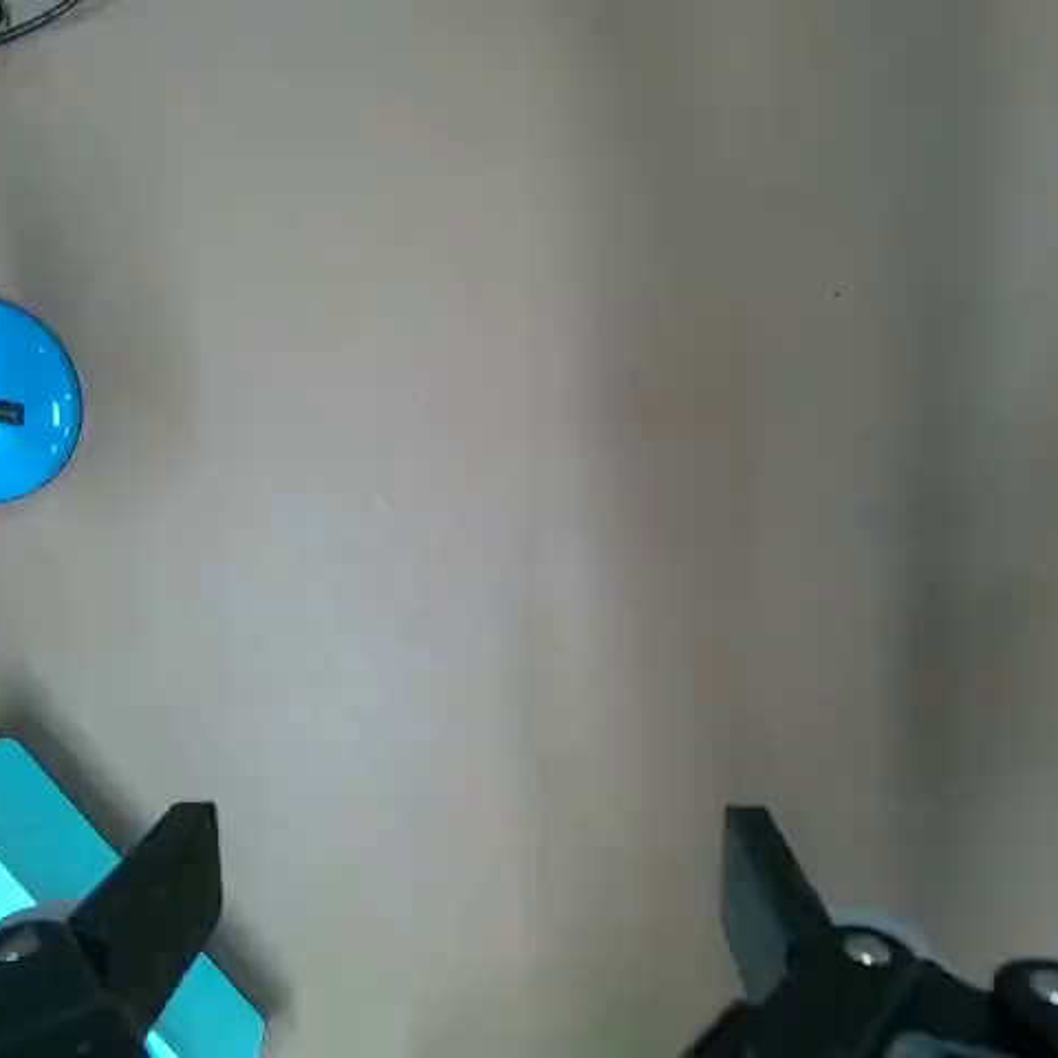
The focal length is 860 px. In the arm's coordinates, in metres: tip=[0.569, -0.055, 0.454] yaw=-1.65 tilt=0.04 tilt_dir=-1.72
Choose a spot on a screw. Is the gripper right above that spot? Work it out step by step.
Screw: at (1054, 986)
Going straight down, the gripper lands at: (494, 529)
Offset right in the image ~ 0.062 m
Offset up in the image ~ 0.012 m (measured parallel to the ground, though from here the point appears below the landing spot)
Image right, in the arm's axes = (cos(yaw), sin(yaw)) = (cos(-1.65), sin(-1.65)) = (-0.079, -0.997)
Image up, in the arm's axes = (-sin(yaw), cos(yaw)) = (0.997, -0.079)
Move = offset right * image right + offset up * image up = 0.062 * (-0.079, -0.997) + 0.012 * (0.997, -0.079) = (0.007, -0.063) m
Goal = tip + move = (0.569, -0.055) + (0.007, -0.063) = (0.576, -0.118) m
Distance to move = sqrt(0.007**2 + (-0.063)**2) = 0.063 m
Lined up (within 0.02 m)? 0.063 >= 0.02, so no
